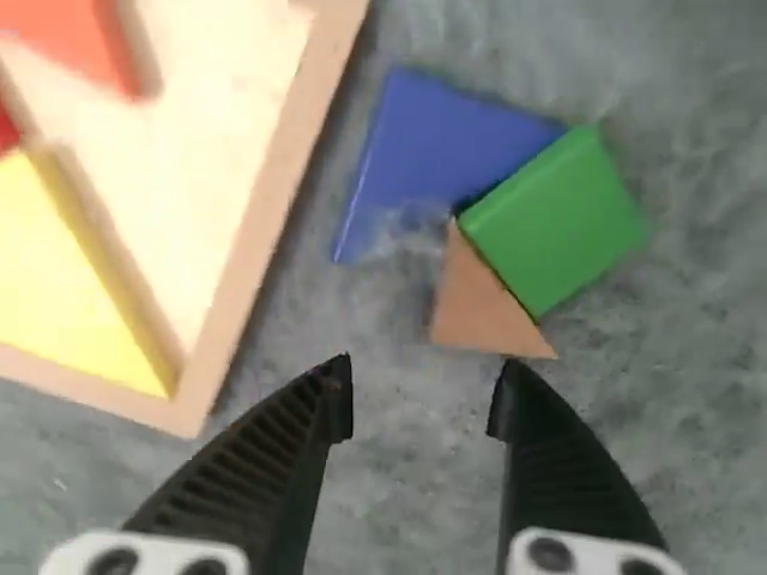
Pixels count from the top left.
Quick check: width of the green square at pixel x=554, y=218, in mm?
Around 36 mm, I'd say.

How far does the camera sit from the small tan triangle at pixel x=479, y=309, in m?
Depth: 0.138 m.

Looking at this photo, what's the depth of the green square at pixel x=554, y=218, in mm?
Approximately 128 mm.

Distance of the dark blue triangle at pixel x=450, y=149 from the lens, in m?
The depth is 0.126 m.

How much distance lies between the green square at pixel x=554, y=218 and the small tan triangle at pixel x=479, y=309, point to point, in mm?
Around 29 mm.

